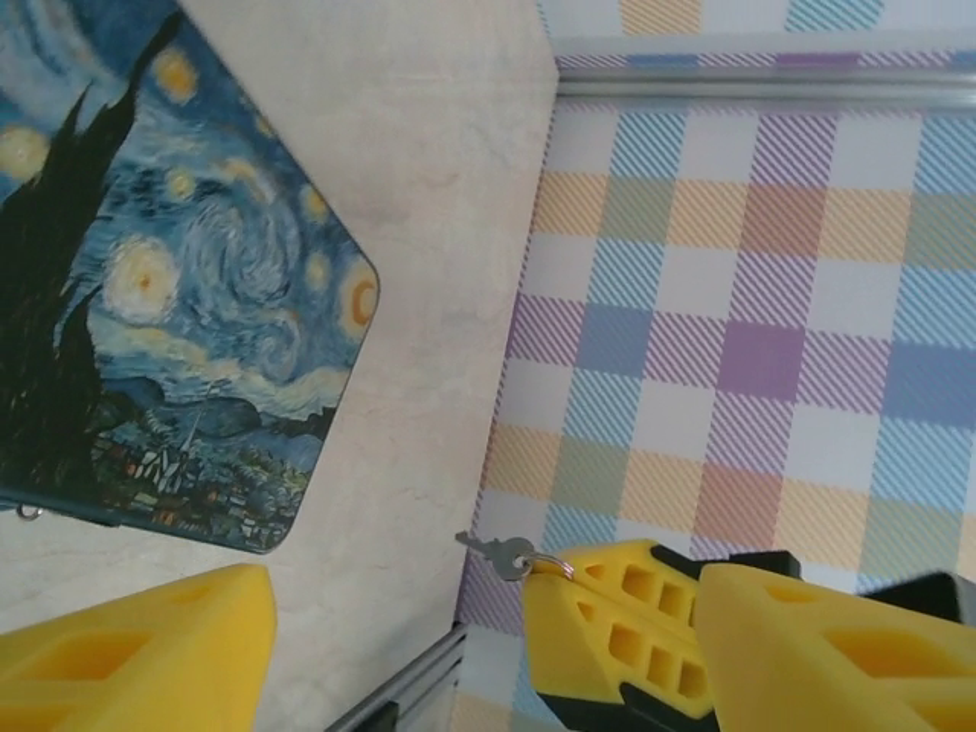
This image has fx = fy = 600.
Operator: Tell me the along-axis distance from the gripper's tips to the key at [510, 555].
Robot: About 7.2 centimeters along the axis.
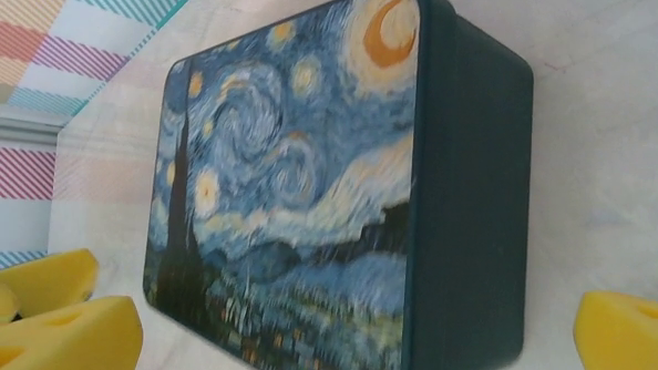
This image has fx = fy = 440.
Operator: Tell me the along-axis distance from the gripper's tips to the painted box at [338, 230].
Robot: About 3.9 centimeters along the axis.
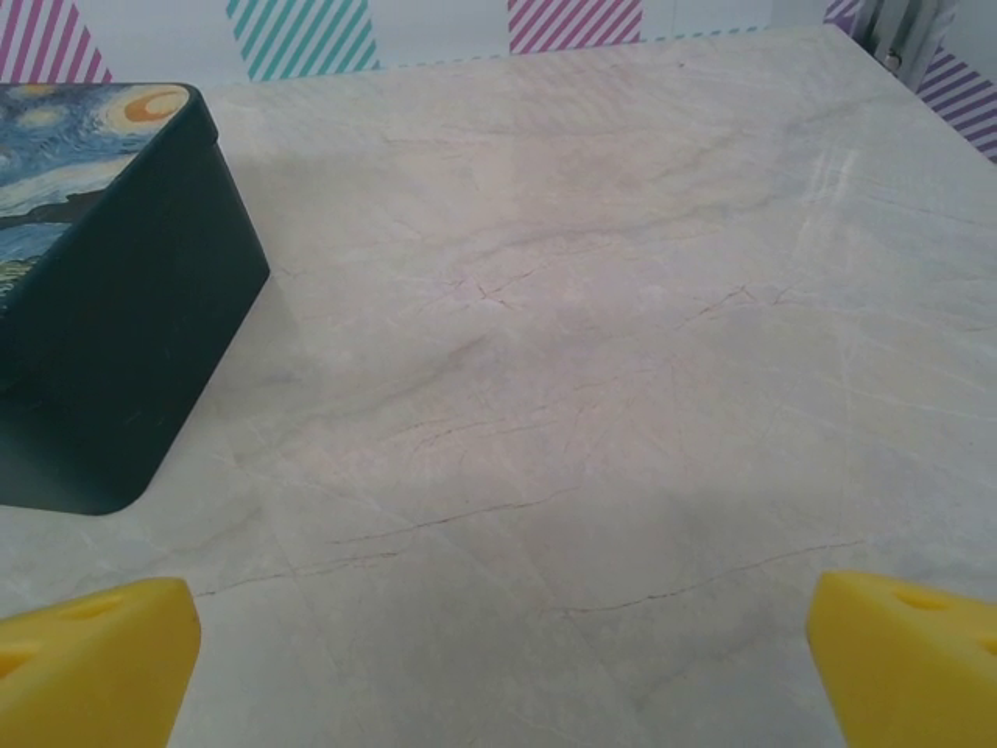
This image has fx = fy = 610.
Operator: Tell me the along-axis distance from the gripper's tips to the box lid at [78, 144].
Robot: About 13.0 centimeters along the axis.
